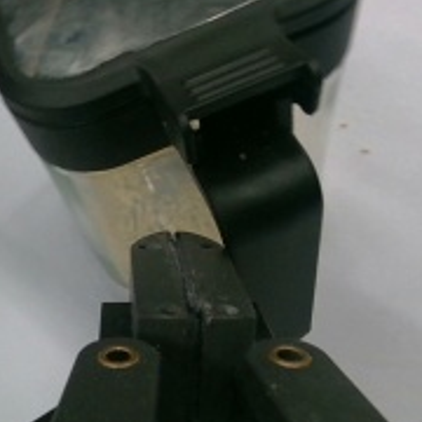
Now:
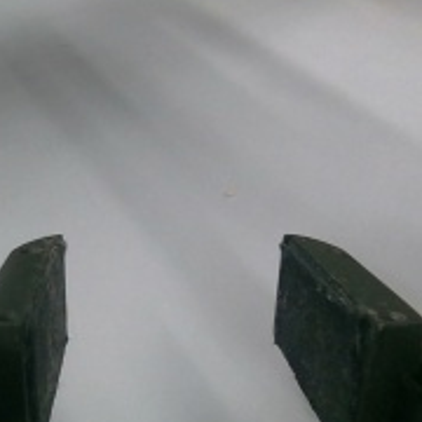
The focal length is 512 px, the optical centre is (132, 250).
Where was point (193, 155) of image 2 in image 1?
out of view
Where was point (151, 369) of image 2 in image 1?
out of view
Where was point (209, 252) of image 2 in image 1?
out of view
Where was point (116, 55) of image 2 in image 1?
out of view
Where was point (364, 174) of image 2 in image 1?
hidden
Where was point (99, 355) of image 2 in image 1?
out of view
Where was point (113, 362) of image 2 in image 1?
out of view
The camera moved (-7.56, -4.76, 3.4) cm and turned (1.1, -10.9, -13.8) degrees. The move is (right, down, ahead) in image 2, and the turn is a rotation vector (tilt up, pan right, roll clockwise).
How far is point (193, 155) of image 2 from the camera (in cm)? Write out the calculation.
Same point in image 1: out of view, so can't triangulate
Depth by eye ≈ 22.6 cm
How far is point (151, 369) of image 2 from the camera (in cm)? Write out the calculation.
Same point in image 1: out of view, so can't triangulate
Depth by eye ≈ 17.6 cm
